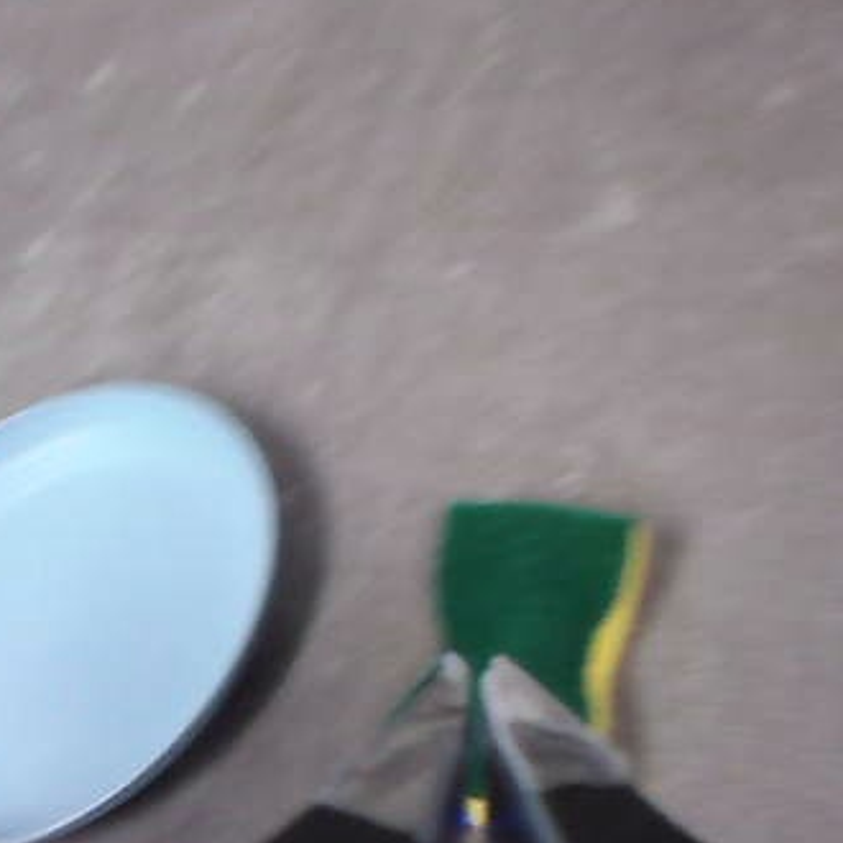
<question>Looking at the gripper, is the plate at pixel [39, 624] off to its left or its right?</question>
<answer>left</answer>
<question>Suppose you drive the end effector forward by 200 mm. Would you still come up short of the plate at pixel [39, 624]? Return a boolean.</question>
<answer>true</answer>
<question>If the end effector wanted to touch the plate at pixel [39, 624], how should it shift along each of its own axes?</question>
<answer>left: 173 mm; down: 149 mm; forward: 291 mm</answer>
